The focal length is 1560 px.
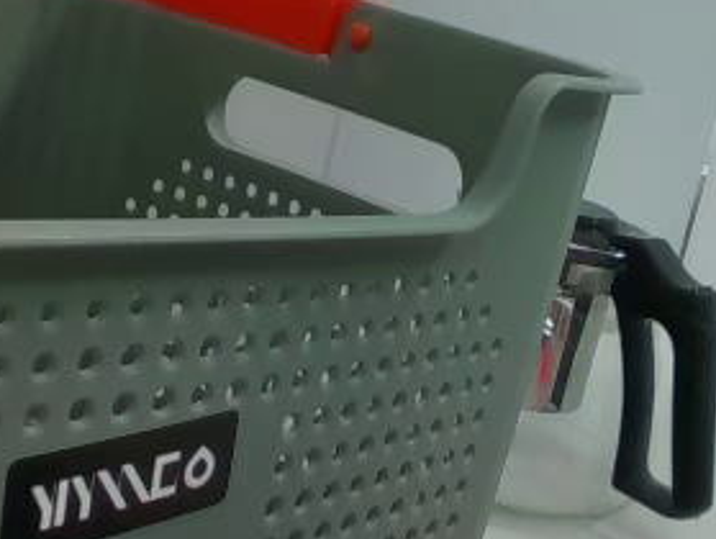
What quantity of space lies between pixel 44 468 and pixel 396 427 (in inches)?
4.34

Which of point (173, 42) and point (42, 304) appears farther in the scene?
point (173, 42)

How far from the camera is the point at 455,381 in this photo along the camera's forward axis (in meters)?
0.404

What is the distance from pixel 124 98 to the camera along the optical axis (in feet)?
1.864

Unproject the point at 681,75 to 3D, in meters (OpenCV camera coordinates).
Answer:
(0.203, -0.122, 0.968)

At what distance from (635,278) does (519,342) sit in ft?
0.655

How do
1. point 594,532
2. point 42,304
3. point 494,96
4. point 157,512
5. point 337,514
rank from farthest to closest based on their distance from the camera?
point 594,532 → point 494,96 → point 337,514 → point 157,512 → point 42,304

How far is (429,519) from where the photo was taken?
1.366ft

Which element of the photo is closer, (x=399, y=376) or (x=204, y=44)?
(x=399, y=376)

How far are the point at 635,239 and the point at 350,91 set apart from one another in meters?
0.158

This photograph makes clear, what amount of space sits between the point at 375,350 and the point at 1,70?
24.7 centimetres

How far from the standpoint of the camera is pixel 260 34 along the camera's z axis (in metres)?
0.538

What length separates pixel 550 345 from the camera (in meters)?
0.638

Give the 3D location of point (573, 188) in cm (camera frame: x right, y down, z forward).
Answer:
(5.8, -2.2, 41.9)

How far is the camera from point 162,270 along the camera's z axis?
30.7 centimetres

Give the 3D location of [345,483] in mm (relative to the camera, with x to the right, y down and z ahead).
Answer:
(-3, 52, 378)

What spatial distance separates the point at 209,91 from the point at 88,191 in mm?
61

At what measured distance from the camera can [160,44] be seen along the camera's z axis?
56.1 centimetres

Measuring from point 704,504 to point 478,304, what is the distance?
245 mm

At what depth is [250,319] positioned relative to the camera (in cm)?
33.1

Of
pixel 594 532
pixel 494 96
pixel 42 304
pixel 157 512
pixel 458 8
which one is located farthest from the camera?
pixel 458 8

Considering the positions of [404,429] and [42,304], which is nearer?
[42,304]

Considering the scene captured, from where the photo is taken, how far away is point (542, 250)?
1.372 ft
